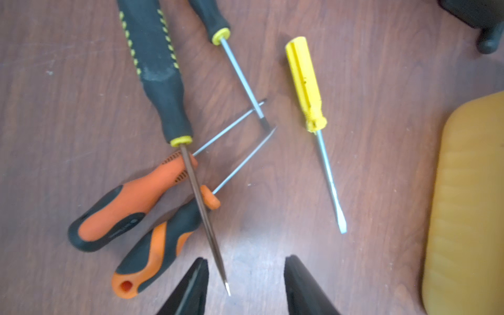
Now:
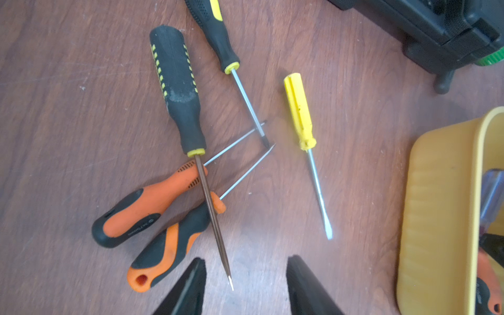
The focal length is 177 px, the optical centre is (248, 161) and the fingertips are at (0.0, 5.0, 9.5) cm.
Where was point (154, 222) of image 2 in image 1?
[139, 222]
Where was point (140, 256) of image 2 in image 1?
[125, 260]
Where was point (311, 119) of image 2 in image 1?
[320, 94]
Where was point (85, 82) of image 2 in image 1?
[52, 65]
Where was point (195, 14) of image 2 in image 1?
out of view
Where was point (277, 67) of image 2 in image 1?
[278, 32]
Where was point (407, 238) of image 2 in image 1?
[436, 230]
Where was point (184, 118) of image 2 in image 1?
[163, 100]
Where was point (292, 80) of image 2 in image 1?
[295, 46]
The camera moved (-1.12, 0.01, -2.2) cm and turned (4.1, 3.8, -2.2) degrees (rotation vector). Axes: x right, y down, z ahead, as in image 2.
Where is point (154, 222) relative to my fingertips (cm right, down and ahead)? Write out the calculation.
Match in image 1: (139, 222)
Lens distortion: small
With the camera's turn undone = (139, 222) rotated by (-4.1, -3.8, 2.2) degrees = (116, 235)
Shift in x = 116 - 154 = -38 px
Pixels from centre = 116 - 248 = -132 px
Depth = (focal length * move right - pixels from centre * move ahead) / shift = (177 * (-1.12) - (-132) * (-2.2)) / (-38) = (-198.24 - 290.4) / (-38) = -488.64 / (-38) = 12.9 cm
Right of the camera ~ -6.9 cm
Down from the camera ~ 4.1 cm
From the fingertips = (right, down, depth) - fingertips = (-6.9, 4.1, 12.9) - (0.0, 5.0, 9.5) = (-6.9, -0.9, 3.4) cm
Would closing now pinch that exact spot? no
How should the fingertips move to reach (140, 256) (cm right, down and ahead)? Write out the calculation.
Match in image 1: (125, 260)
Lens distortion: small
With the camera's turn undone = (125, 260) rotated by (-4.1, -3.8, 2.2) degrees = (96, 278)
Shift in x = 96 - 140 = -44 px
Pixels from centre = 96 - 248 = -152 px
Depth = (focal length * move right - pixels from centre * move ahead) / shift = (177 * (-1.12) - (-152) * (-2.2)) / (-44) = (-198.24 - 334.4) / (-44) = -532.64 / (-44) = 12.1 cm
Right of the camera ~ -7.4 cm
Down from the camera ~ 6.1 cm
From the fingertips = (right, down, depth) - fingertips = (-7.4, 6.1, 12.1) - (0.0, 5.0, 9.5) = (-7.4, 1.1, 2.6) cm
Would closing now pinch that exact spot? no
